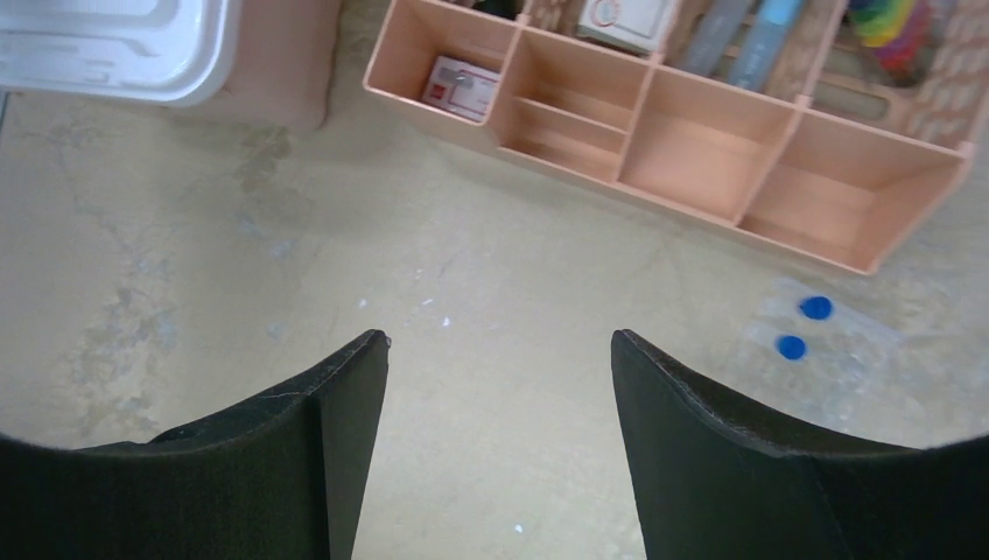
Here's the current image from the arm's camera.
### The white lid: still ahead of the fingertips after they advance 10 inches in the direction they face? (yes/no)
No

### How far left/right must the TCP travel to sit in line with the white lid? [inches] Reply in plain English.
7.9 inches left to line up with the white lid.

